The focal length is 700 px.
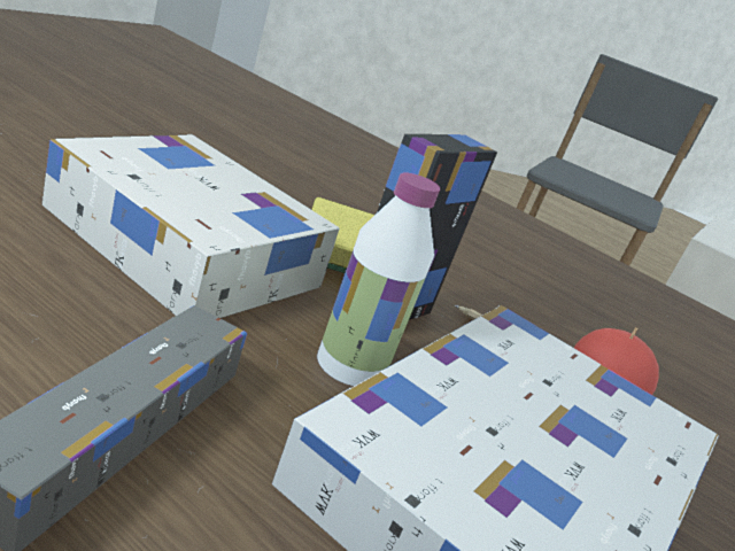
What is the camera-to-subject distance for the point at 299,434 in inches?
15.57

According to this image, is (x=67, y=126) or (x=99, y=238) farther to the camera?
(x=67, y=126)

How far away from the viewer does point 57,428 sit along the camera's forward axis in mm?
351

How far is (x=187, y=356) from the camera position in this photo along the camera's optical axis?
436 mm

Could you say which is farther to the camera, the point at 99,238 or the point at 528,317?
the point at 528,317

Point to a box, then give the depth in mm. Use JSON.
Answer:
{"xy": [86, 428], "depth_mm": 357}

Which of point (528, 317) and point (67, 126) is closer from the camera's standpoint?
point (528, 317)

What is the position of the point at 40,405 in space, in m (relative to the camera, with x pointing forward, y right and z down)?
(0.361, -0.170, 0.068)

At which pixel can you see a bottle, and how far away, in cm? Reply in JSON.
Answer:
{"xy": [380, 284], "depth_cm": 49.5}

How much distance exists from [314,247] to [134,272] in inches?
5.95

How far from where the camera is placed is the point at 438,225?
1.963ft

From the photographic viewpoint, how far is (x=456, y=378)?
1.599ft

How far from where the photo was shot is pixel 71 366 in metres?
0.452

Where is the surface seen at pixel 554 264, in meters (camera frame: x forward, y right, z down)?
(0.916, 0.246, -0.014)

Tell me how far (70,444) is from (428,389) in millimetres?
223

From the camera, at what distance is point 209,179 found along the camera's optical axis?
0.630m

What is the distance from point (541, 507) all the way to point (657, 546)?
0.231ft

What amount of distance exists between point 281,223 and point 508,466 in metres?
0.287

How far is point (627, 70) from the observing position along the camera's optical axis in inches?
95.55
